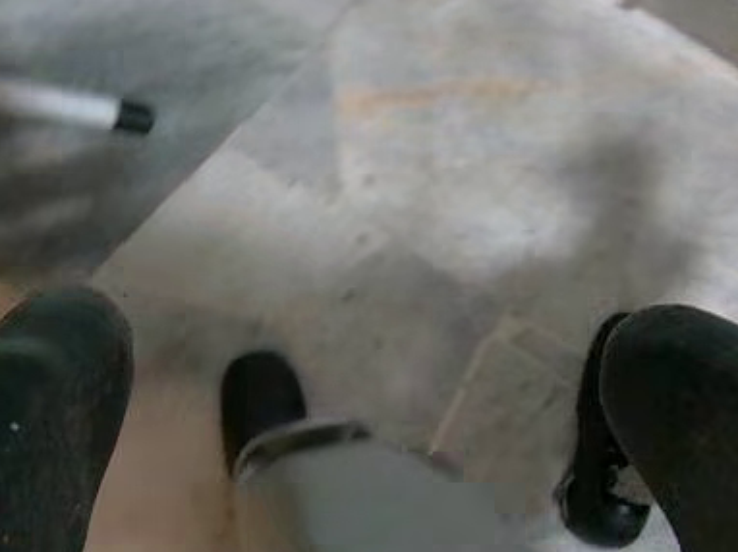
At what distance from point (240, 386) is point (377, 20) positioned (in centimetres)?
33.2

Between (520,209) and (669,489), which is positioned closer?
(669,489)

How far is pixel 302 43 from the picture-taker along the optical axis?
66.9 centimetres

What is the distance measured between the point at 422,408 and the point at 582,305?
163 mm

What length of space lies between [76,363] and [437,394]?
60.5 centimetres

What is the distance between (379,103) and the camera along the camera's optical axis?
675 millimetres

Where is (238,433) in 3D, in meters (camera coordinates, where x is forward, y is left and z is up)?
(0.623, 0.103, -0.125)

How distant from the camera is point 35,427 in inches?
2.61

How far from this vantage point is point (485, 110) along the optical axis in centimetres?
68.6

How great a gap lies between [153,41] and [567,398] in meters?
0.463

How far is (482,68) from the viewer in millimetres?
687

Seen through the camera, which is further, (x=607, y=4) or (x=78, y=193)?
(x=607, y=4)

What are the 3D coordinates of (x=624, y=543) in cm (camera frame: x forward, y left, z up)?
(67.7, -21.4, -22.4)

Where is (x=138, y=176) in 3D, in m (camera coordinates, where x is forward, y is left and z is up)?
(0.646, 0.192, 0.083)

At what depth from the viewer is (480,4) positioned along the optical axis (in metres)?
0.690

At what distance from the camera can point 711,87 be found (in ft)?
2.333

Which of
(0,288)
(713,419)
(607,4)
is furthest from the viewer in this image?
(607,4)

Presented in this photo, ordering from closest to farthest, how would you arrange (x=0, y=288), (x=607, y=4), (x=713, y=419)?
1. (x=713, y=419)
2. (x=0, y=288)
3. (x=607, y=4)

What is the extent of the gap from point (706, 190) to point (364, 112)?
30.7 centimetres

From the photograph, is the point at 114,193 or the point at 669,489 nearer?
the point at 669,489

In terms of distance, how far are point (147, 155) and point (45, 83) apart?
0.105 meters

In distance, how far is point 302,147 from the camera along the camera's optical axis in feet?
2.182

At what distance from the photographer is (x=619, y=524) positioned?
673 millimetres
